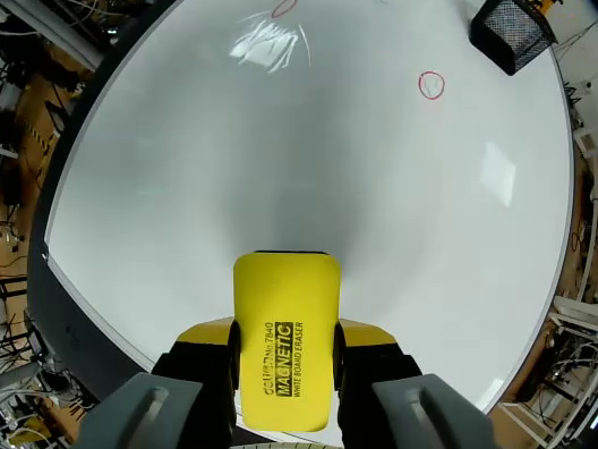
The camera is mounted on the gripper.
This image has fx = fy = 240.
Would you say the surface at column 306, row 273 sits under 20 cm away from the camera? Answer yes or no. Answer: Yes
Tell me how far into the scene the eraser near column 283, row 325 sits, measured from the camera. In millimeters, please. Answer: It's about 93 mm away.
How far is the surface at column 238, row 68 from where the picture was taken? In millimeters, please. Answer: Roughly 167 mm.
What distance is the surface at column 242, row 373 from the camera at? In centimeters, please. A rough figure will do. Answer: Roughly 9 cm.
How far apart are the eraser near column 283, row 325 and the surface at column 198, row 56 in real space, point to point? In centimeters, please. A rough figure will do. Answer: Looks like 23 cm.
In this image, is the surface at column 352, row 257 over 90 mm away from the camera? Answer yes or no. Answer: Yes
